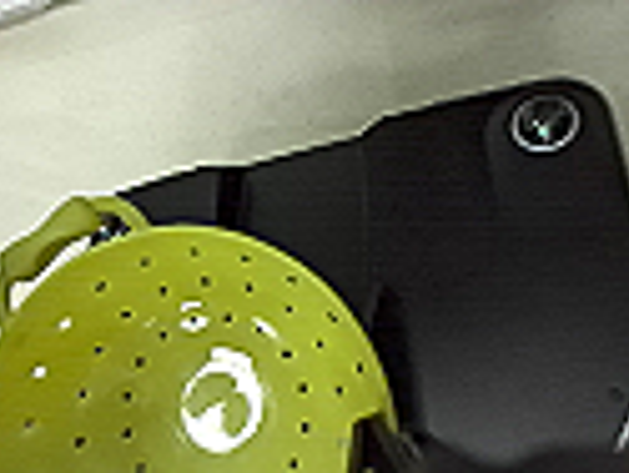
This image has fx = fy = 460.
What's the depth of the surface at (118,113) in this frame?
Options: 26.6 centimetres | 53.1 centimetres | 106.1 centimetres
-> 106.1 centimetres
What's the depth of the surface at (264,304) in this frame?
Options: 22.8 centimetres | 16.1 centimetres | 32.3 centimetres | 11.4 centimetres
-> 16.1 centimetres
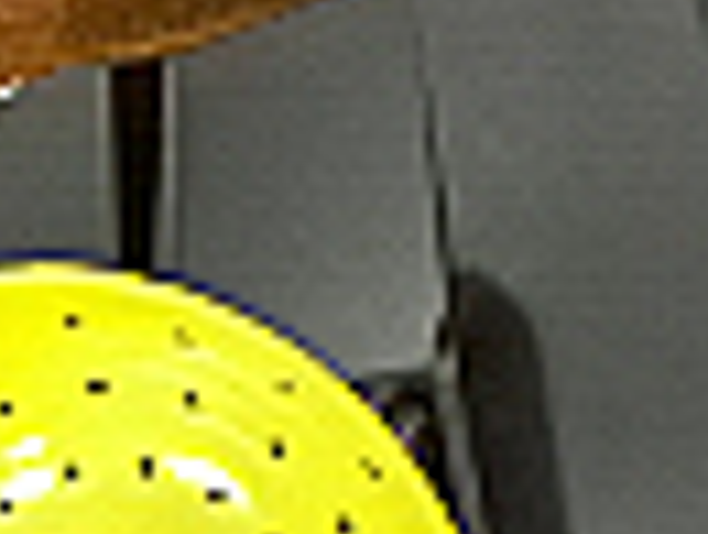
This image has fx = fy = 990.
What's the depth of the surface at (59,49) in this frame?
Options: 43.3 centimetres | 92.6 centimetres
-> 92.6 centimetres
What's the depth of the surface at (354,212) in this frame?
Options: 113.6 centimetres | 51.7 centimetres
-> 51.7 centimetres
